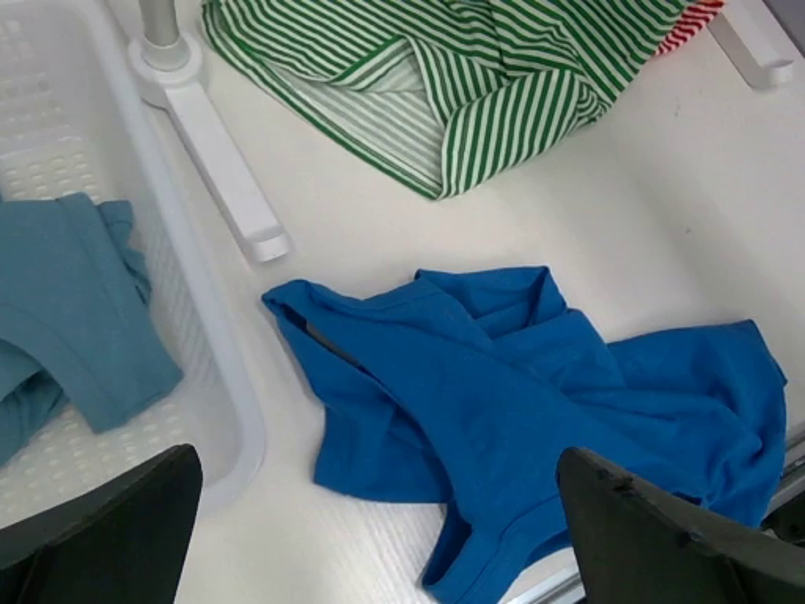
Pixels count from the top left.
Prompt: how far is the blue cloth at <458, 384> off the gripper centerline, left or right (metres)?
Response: 0.045 metres to the right.

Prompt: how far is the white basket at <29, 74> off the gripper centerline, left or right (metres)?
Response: 0.246 metres to the left.

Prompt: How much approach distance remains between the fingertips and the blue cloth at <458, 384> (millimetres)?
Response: 187 millimetres.

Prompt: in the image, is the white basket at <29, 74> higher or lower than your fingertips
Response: Higher.

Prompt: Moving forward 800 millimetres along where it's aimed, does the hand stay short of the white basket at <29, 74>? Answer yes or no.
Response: No.

